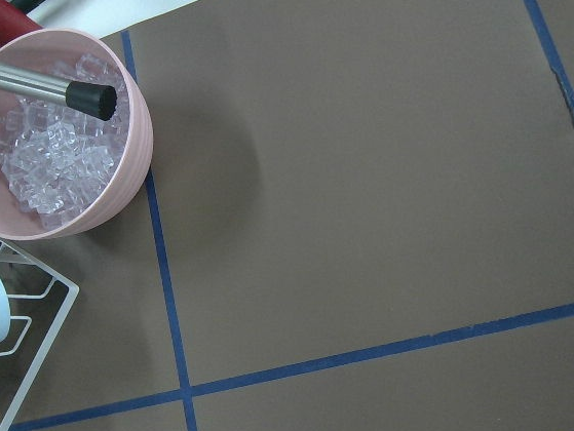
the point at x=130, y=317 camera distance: 0.48 metres
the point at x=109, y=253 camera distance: 0.50 metres
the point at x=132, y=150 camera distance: 0.41 metres
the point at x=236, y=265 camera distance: 0.46 metres
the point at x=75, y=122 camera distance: 0.46 metres
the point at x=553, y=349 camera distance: 0.38 metres
